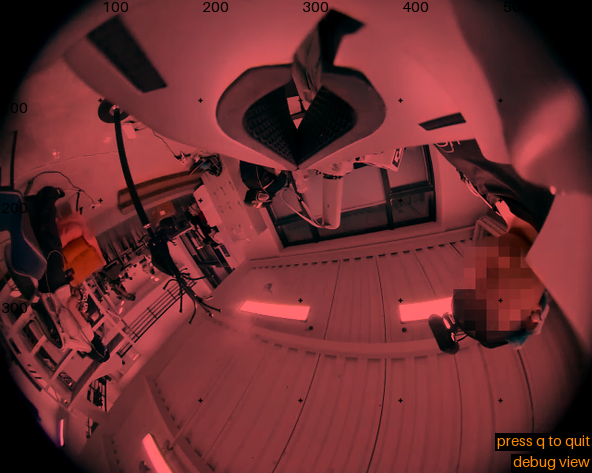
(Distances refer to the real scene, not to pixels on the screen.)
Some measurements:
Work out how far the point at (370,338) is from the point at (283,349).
1.15 m
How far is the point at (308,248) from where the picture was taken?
3.54 m
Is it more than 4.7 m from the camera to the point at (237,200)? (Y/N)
N
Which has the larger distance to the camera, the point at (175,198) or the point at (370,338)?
The point at (175,198)
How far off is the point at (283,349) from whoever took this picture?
1.62 m
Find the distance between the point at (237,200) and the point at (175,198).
1.78 m
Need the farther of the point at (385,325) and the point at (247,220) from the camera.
The point at (247,220)
